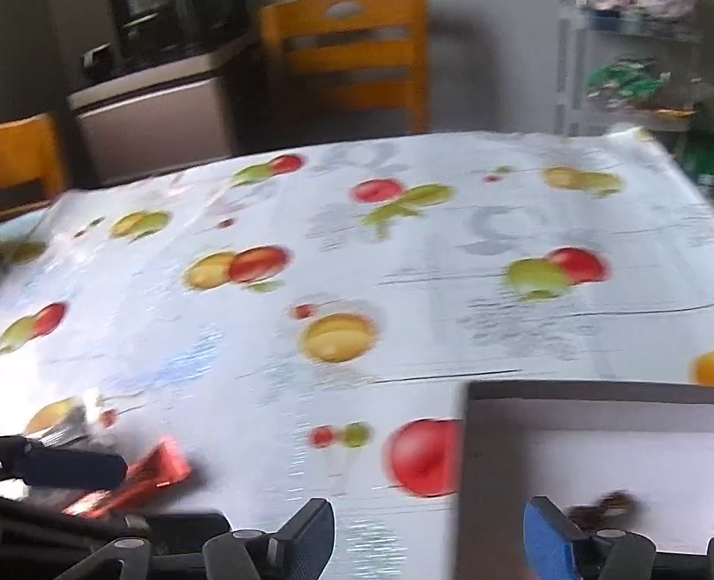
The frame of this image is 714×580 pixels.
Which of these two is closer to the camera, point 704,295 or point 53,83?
point 704,295

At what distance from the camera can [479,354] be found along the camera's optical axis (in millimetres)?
355

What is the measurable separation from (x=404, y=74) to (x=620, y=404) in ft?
4.13

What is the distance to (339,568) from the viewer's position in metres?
0.25

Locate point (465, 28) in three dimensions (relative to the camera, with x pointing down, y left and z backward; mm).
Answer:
(-721, -266, -1321)

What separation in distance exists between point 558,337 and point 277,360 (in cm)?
19.9

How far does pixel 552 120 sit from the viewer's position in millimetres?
1434

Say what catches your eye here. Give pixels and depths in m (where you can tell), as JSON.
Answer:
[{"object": "wire shelf", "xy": [637, 66]}, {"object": "fruit-print tablecloth", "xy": [420, 290], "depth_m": 0.420}, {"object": "white box", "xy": [622, 420], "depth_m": 0.272}, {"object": "small dark brown snack", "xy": [608, 508], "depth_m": 0.234}, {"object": "silvery packet", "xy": [73, 423], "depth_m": 0.319}, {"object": "red snack wrapper", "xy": [160, 470], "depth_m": 0.303}]

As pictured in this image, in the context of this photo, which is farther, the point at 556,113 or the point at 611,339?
the point at 556,113

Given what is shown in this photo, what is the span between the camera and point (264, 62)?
1.38 meters

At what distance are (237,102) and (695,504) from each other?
1.26 metres

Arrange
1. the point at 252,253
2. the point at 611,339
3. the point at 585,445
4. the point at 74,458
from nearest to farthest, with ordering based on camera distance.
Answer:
1. the point at 74,458
2. the point at 585,445
3. the point at 611,339
4. the point at 252,253

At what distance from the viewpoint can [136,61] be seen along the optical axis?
120.7 centimetres

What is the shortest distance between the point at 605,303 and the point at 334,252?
0.23m

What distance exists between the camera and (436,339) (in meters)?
0.37

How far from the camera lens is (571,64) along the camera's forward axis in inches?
49.42

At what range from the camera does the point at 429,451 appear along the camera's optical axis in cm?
29.8

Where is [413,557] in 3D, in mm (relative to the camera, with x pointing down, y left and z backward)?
(134, -26, -246)
